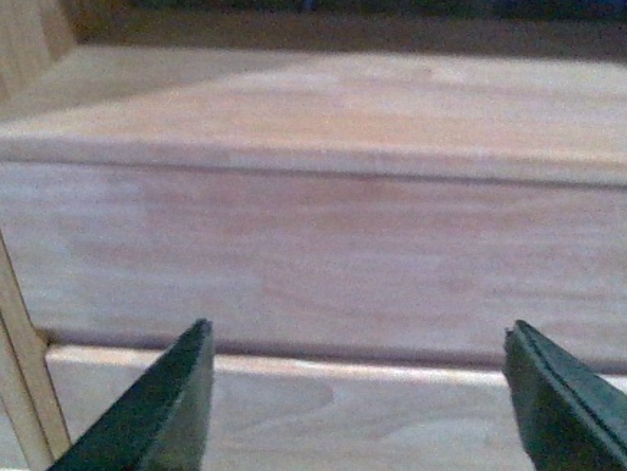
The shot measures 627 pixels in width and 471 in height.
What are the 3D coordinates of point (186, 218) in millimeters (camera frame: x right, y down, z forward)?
(-74, -10, 334)

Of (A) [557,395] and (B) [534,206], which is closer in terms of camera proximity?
(A) [557,395]

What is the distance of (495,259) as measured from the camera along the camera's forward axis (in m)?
0.34

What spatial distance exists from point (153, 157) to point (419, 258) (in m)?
0.16

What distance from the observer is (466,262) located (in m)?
0.34

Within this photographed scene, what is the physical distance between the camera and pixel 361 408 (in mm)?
422

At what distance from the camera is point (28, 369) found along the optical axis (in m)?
0.42

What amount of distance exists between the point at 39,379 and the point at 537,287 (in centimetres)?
35.4

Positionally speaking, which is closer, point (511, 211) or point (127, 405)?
point (127, 405)

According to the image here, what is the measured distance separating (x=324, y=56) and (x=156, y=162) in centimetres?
18.7

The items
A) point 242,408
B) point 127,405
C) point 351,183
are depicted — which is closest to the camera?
point 127,405

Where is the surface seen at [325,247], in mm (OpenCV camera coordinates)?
(7, 7, 341)

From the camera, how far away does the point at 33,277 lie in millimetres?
367

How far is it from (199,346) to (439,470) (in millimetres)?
420

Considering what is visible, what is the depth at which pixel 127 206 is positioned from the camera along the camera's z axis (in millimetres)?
332

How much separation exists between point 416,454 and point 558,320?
0.16 meters

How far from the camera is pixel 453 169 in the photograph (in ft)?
1.02

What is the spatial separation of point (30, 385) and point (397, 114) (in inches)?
13.01

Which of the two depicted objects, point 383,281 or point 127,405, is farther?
point 383,281

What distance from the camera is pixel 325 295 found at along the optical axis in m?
0.36

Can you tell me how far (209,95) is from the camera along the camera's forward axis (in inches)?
14.40

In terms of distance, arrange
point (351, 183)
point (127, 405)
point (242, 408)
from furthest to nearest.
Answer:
point (242, 408)
point (351, 183)
point (127, 405)

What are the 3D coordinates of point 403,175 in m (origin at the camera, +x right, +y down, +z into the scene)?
(0.049, -0.033, 0.312)
